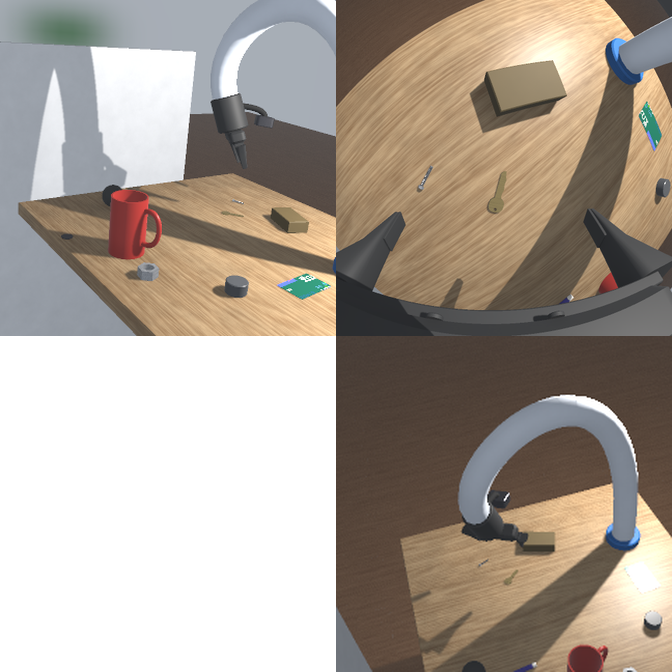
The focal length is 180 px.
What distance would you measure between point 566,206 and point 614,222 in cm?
11.6

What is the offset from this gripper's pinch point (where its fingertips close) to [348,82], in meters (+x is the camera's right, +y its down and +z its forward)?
(-0.994, -0.591, 0.655)

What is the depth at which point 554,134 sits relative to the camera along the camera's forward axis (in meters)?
0.223

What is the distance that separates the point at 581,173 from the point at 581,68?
0.517 ft

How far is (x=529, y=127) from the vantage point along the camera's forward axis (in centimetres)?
21.5

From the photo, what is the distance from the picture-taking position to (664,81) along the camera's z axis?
1.314 metres

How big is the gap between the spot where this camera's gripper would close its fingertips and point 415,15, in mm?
1406

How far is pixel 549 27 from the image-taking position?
0.210 metres

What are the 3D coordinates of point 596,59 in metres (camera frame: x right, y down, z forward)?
(0.154, -0.175, 0.230)

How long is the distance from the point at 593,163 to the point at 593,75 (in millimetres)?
137

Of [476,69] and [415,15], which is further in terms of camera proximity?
[415,15]

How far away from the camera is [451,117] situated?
195 millimetres

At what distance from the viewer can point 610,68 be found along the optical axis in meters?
0.237

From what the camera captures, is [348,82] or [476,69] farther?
[348,82]

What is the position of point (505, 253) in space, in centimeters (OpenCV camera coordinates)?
(0.4, 11.6, 22.4)

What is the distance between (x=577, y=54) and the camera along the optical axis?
0.222 meters

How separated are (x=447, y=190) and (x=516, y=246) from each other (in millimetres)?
119

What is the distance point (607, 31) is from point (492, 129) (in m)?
0.305

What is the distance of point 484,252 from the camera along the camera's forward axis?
0.217 metres

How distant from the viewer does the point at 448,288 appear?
21.2 centimetres

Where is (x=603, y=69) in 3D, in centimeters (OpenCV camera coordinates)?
(16.8, -16.1, 23.4)

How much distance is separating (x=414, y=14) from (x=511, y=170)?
1.348m
